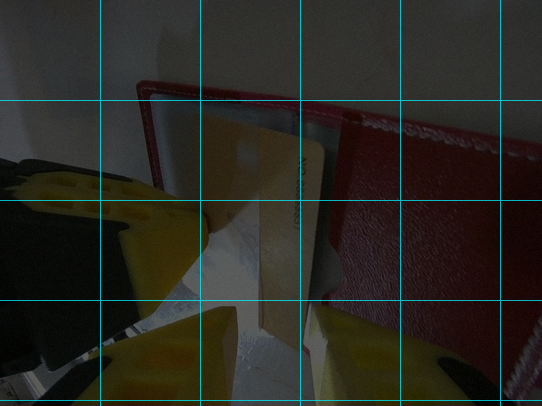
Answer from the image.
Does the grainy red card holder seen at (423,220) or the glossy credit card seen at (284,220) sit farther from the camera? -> The glossy credit card is farther.
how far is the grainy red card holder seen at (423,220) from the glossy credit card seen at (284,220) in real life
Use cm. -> Close to 4.5 cm.
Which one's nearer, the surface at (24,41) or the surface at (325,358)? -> The surface at (325,358) is the nearer one.
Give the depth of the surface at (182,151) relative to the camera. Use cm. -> Estimated at 13.9 cm.
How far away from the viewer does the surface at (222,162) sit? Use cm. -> 12.3 cm from the camera.
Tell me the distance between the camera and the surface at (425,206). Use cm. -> I'd estimate 8.4 cm.
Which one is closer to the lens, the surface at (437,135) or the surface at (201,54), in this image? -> The closer one is the surface at (437,135).
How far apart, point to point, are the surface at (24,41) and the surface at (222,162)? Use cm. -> ~20.5 cm
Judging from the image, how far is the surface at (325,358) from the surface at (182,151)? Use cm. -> Approximately 10.0 cm.
